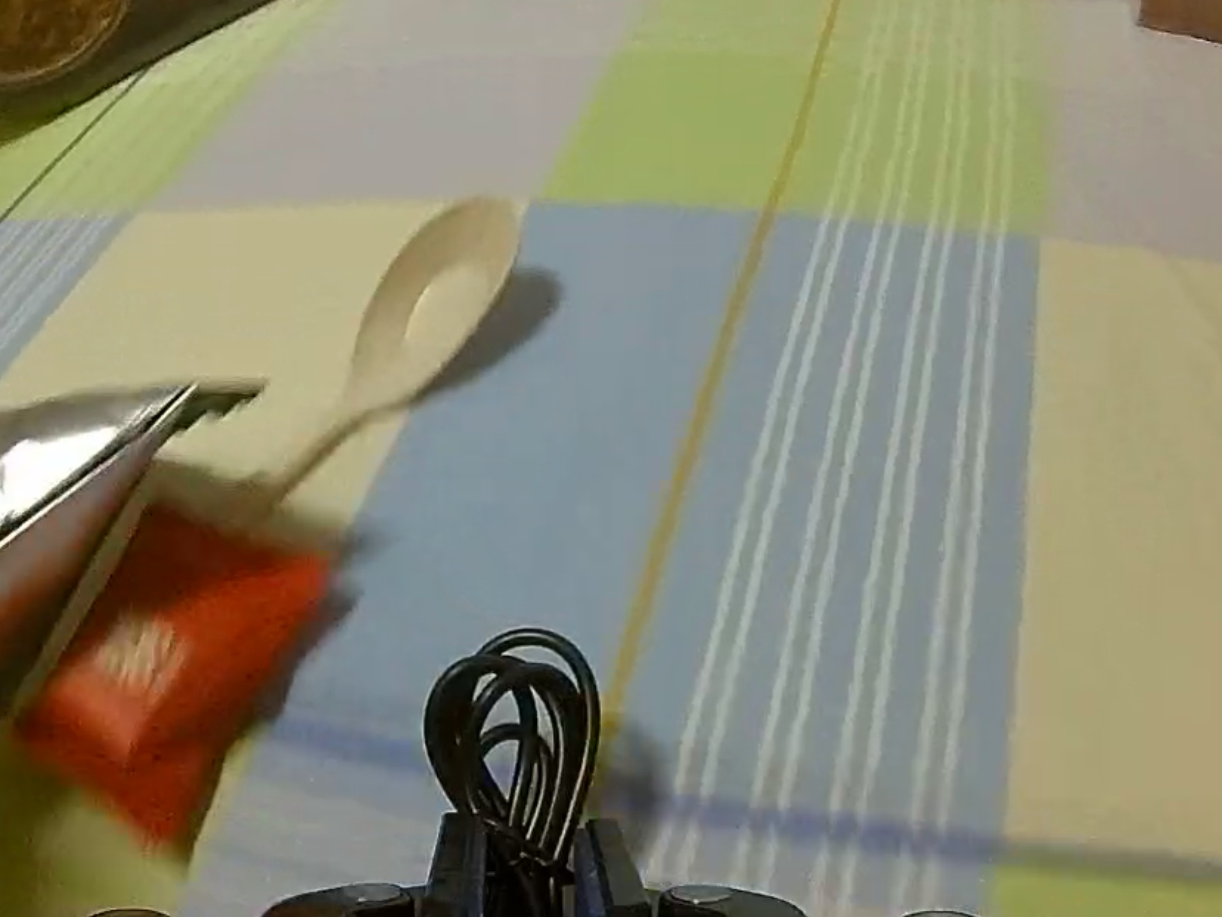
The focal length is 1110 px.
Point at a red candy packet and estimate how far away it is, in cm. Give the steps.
Location: (198, 620)
Edge pixels: (89, 618), (255, 709)
Size in pixels = √((255 - 89)² + (709 - 618)²) = 189 px
Physical size ≈ 4.0 cm
Depth = focal length · physical size / size in pixels = 1110 · 4.0 / 189 = 23.5 cm
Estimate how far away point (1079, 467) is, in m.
0.217
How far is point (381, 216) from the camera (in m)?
0.319
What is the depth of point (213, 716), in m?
0.218
